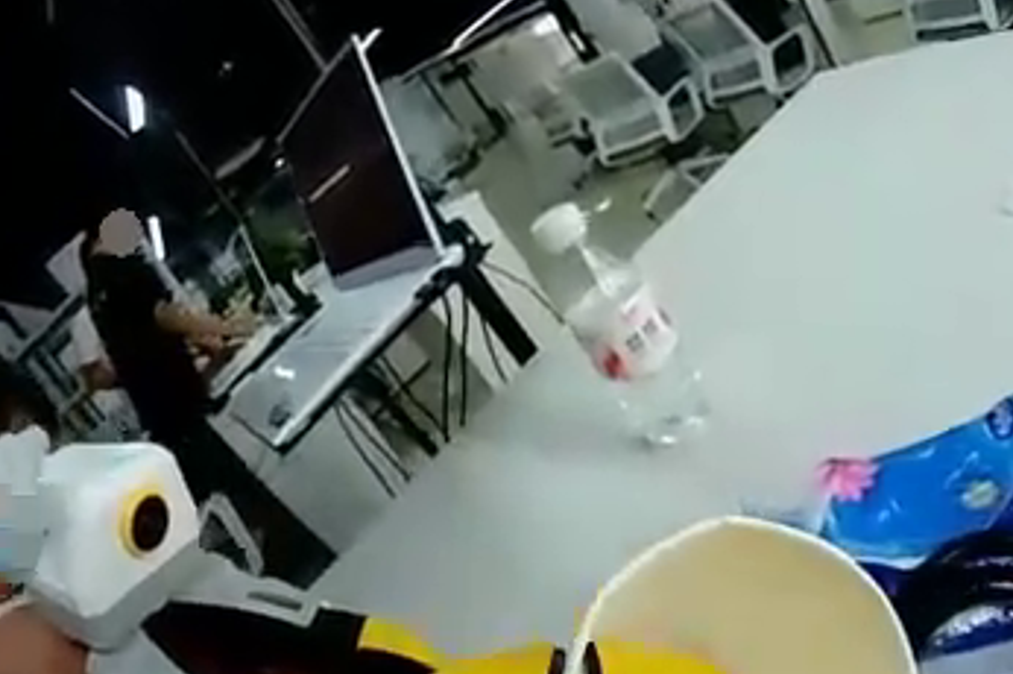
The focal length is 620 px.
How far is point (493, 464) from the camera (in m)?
0.53
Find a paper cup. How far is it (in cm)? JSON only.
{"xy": [750, 596], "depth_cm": 10.9}
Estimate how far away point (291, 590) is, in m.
0.24
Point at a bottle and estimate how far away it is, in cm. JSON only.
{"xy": [622, 326], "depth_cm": 37.0}
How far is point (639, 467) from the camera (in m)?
0.42
